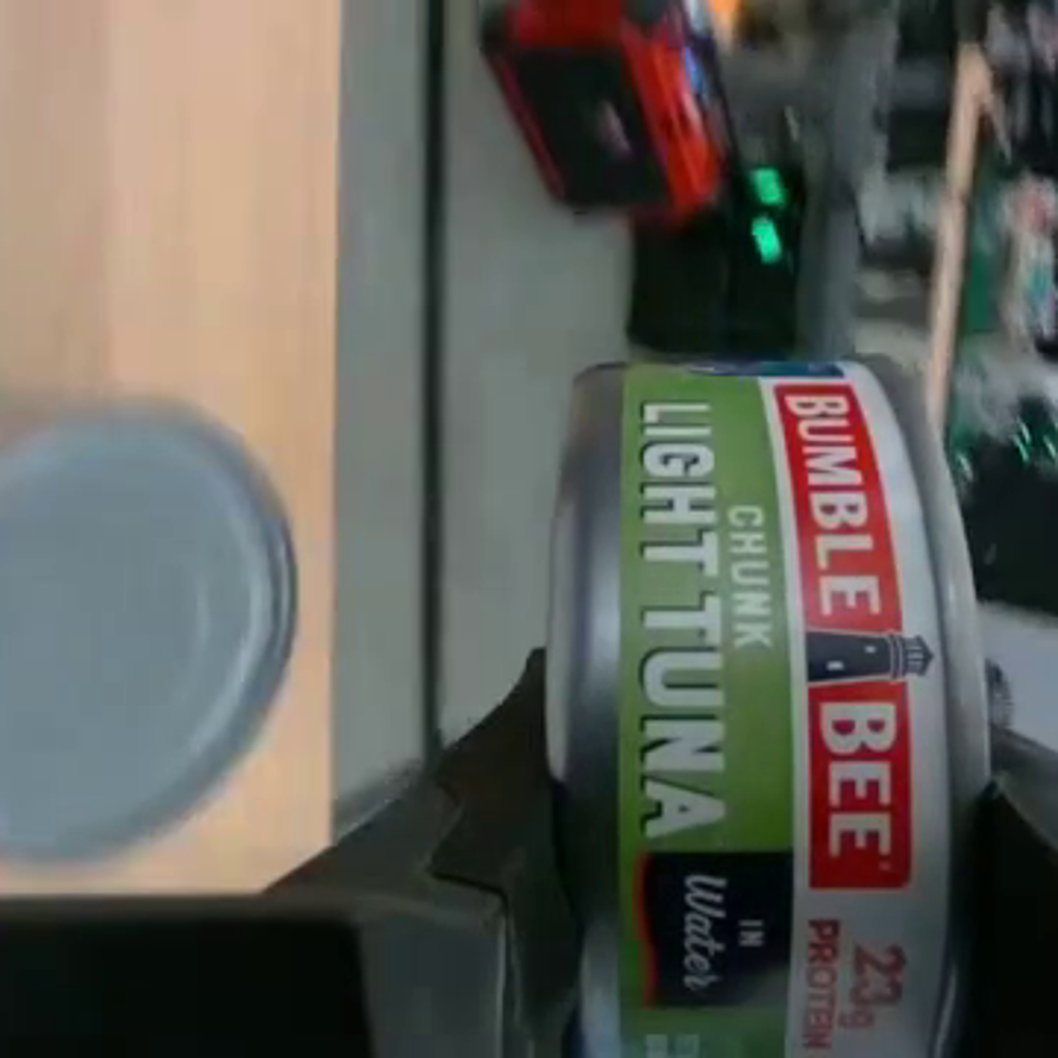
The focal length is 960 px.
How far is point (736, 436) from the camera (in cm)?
9.3
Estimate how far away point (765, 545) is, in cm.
8.5
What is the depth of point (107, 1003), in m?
0.035
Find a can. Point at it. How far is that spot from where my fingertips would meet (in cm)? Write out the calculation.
Where the fingertips would meet: at (727, 697), depth ~ 10.9 cm
Can: at (768, 671), depth ~ 8.0 cm
Ahead = object depth - fingertip depth = 8.0 - 10.9 = -2.9 cm
Right of the fingertips ~ 0.1 cm
Down from the fingertips ~ -0.7 cm
Total distance = sqrt(ahead**2 + right**2 + down**2) = sqrt((-2.9)**2 + 0.1**2 + (-0.7)**2) = 3.0 cm
